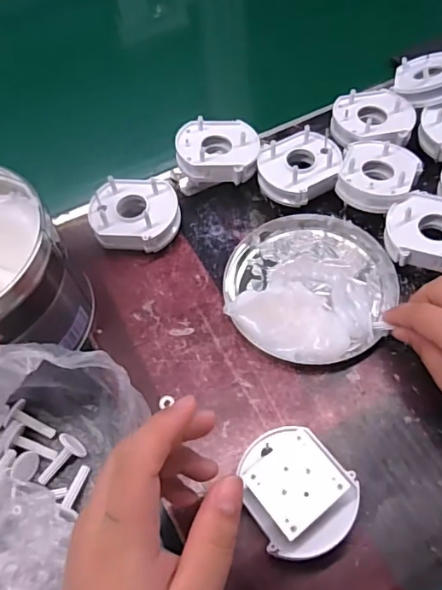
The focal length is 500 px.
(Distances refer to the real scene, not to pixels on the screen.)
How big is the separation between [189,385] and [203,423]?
4.44 inches

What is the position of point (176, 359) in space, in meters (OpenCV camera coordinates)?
(-0.032, 0.047, 0.366)

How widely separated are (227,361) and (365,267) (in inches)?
5.25

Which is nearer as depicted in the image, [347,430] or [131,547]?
[131,547]

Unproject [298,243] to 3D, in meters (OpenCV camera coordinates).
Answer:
(0.064, -0.042, 0.410)

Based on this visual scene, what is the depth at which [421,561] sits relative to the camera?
0.289m

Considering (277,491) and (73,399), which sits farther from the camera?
(73,399)

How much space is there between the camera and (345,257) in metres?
0.401

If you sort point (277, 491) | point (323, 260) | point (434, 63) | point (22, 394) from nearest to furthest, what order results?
point (277, 491) < point (22, 394) < point (323, 260) < point (434, 63)

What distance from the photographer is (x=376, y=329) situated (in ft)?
1.170

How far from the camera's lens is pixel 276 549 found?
10.87 inches

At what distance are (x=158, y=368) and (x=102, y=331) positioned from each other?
54 millimetres

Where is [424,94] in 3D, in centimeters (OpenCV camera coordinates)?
(18.3, -18.0, 44.3)

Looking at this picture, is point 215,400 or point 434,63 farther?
point 434,63

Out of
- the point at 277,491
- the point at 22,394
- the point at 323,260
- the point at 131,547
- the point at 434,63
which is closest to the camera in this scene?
the point at 131,547

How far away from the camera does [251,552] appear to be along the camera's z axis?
0.300 meters

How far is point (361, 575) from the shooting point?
287 millimetres

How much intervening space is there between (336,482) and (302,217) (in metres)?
0.218

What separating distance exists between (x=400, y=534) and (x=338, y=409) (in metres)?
0.083

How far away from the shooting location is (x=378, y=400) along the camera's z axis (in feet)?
1.114

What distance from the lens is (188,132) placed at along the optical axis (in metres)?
0.439

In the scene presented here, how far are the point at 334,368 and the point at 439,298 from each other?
0.285ft

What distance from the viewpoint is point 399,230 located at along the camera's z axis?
373mm
